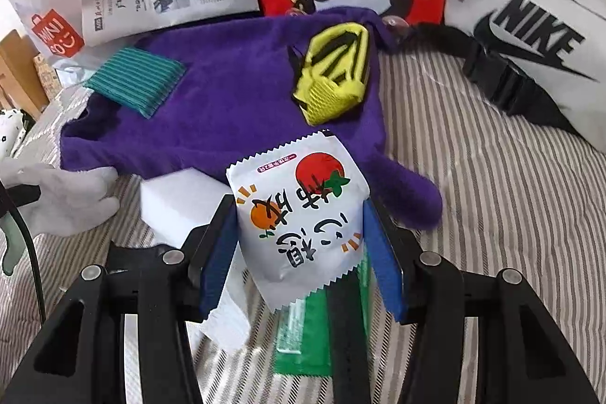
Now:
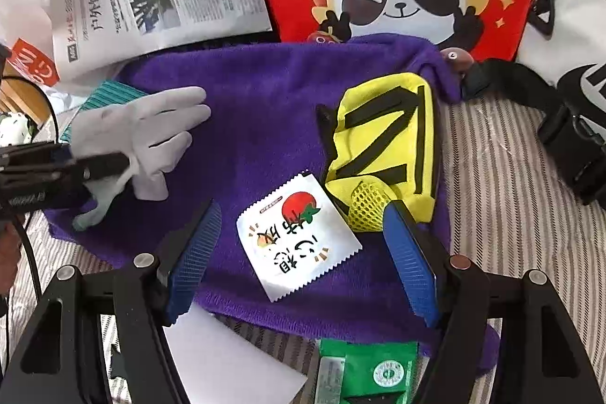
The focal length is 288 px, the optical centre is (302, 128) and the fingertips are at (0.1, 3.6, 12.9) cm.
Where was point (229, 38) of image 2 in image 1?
[226, 16]
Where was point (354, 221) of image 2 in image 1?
[311, 112]
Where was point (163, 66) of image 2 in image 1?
[173, 38]
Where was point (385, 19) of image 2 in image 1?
out of view
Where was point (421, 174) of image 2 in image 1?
[355, 71]
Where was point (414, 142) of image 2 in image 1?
[352, 56]
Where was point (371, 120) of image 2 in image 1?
[326, 55]
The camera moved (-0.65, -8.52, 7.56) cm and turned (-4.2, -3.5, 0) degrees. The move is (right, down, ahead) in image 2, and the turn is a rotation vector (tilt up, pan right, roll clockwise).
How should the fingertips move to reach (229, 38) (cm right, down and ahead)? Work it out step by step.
Match in image 1: (226, 16)
Lens distortion: too large to triangulate
Depth by eye ≈ 27.3 cm
Right of the camera ≈ -7.3 cm
Down from the camera ≈ -9.1 cm
From the fingertips = (right, down, depth) − fingertips = (-7.3, -9.1, 27.3) − (0.1, 3.6, 12.9) = (-7.4, -12.7, 14.4) cm
Between the fingers? no
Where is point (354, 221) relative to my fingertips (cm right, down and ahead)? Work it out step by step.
Match in image 1: (311, 112)
Lens distortion: small
With the camera's turn undone = (311, 112) rotated by (4.2, 3.5, 0) degrees = (329, 91)
Parallax in y = 91 − 221 = -130 px
Pixels from centre = 91 − 128 = -37 px
Depth = (focal length × move down − pixels from centre × move ahead) ÷ parallax = (288 × (-8.52) − (-37) × 7.56) ÷ (-130) = (-2453.76 − (-279.72)) ÷ (-130) = -2174.04 ÷ (-130) = 16.7 cm
Right of the camera ≈ 3.1 cm
Down from the camera ≈ 5.6 cm
From the fingertips = (right, down, depth) − fingertips = (3.1, 5.6, 16.7) − (0.1, 3.6, 12.9) = (3.0, 2.0, 3.8) cm
Between the fingers? no
